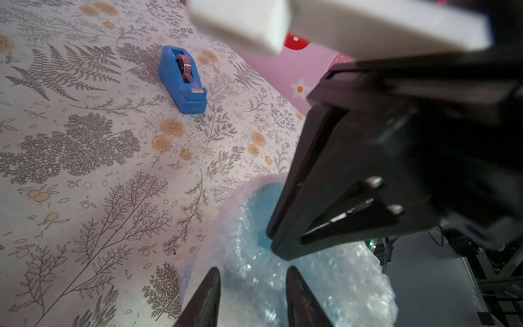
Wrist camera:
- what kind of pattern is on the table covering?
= it has grey ferns and leafy sprigs with yellowish-tan flowers on a pale background.
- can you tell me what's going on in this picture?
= black gripper fingers are reaching into a whitish-blue, translucent plastic-looking item by a table with a plant-patterned cover, where a blue tape dispenser is sitting.
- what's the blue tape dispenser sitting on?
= the plant-patterned table covering
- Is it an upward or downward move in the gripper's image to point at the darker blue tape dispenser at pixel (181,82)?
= up
